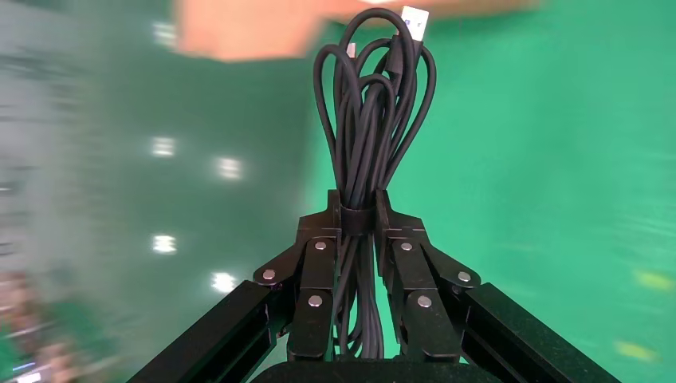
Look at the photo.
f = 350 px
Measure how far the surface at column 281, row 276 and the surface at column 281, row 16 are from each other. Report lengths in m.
I'd say 0.344 m.

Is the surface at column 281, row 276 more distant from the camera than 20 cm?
no

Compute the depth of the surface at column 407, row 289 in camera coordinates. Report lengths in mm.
The surface at column 407, row 289 sits about 100 mm away.

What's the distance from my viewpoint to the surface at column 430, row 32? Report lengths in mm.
It's 328 mm away.

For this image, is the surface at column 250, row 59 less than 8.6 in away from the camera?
no

